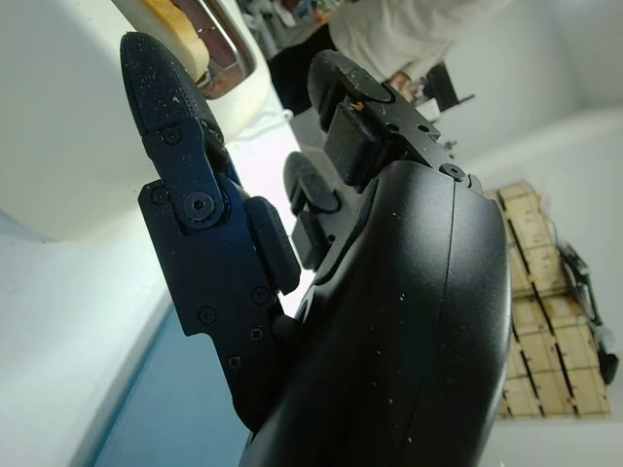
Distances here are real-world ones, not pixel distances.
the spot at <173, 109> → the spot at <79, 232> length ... 0.165 m.
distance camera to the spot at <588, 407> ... 2.587 m.
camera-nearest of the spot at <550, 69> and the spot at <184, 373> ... The spot at <184, 373>.
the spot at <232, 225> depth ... 0.071 m.
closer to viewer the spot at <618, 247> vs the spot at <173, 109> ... The spot at <173, 109>.
